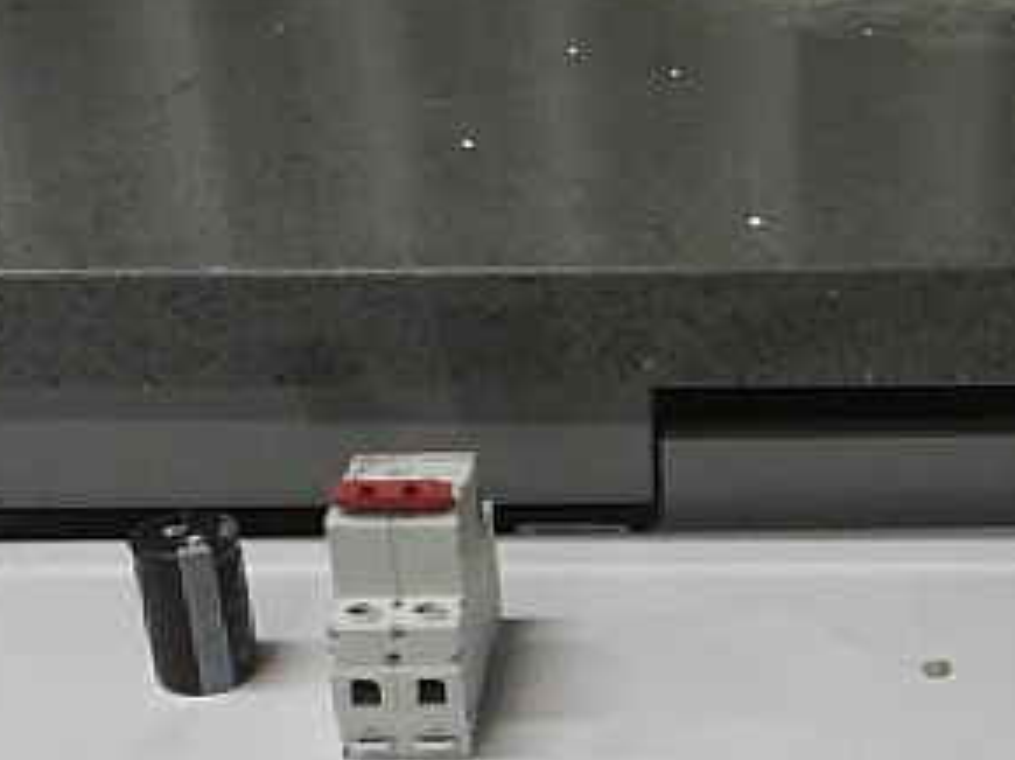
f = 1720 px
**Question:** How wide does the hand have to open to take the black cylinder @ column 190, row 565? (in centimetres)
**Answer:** 2.8

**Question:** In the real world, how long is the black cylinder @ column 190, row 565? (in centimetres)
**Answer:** 5.2

